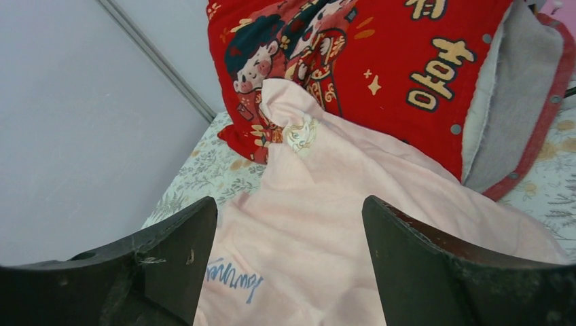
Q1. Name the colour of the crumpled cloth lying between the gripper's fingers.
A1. The crumpled cloth is pale pink.

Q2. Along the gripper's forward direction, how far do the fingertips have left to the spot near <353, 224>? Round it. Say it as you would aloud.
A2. four inches

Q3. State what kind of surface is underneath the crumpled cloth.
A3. A floral-patterned fabric surface

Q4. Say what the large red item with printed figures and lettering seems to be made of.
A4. Fabric

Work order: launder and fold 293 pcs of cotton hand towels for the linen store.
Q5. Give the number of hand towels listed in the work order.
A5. 293 pcs

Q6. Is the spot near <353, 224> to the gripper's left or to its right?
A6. right

